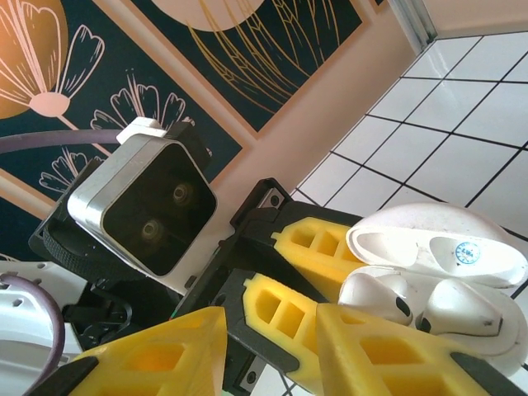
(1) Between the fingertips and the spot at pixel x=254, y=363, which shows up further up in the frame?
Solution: In the frame, the fingertips appear further up.
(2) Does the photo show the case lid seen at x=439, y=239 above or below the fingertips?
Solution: In the photo, the case lid seen at x=439, y=239 is above the fingertips.
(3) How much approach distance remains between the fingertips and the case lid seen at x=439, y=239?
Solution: 0.6 centimeters along the approach axis.
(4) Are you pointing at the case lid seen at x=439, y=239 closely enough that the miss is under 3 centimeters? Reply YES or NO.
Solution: NO
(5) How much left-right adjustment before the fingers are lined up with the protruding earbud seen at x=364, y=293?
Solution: 2.7 centimeters right.
